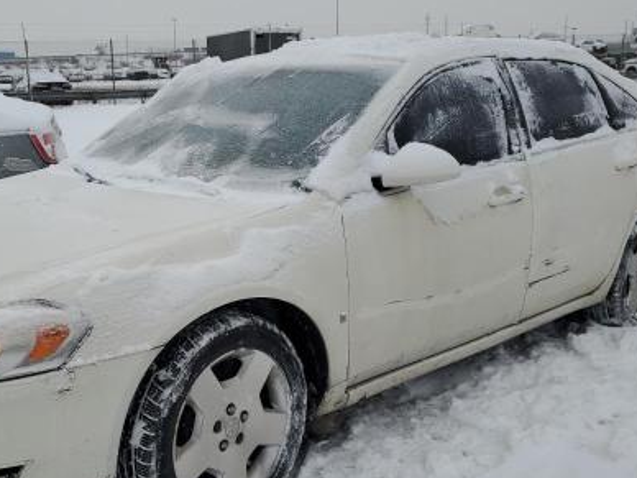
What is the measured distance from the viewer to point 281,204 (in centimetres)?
268

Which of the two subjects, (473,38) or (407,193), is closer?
(407,193)

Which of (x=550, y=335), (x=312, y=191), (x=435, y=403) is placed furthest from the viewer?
(x=550, y=335)

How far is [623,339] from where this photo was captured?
385 cm

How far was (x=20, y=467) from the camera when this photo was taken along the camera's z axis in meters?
2.06

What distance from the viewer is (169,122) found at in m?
3.54

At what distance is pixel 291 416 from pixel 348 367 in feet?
0.98

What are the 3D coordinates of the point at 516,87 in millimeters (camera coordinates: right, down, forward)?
(851, -651, 3562)

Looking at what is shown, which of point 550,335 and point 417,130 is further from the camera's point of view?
point 550,335

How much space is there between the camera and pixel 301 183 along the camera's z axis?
9.19ft

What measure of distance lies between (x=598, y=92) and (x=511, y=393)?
1609 mm

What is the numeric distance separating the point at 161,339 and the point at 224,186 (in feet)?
2.75

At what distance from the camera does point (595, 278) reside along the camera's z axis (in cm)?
390

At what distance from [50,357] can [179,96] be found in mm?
1993

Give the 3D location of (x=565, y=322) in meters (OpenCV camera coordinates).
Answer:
(1.31, 0.45, 4.35)

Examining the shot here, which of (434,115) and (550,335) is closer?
(434,115)

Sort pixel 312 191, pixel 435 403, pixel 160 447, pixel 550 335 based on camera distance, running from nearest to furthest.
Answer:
pixel 160 447 → pixel 312 191 → pixel 435 403 → pixel 550 335

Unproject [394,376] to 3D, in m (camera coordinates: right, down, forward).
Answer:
(0.29, 0.53, 3.01)

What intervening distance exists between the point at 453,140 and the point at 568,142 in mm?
762

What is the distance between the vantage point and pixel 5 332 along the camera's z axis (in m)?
2.02

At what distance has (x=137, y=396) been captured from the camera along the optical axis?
7.33 ft

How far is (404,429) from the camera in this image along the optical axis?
3.16 meters

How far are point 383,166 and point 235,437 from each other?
1.08m
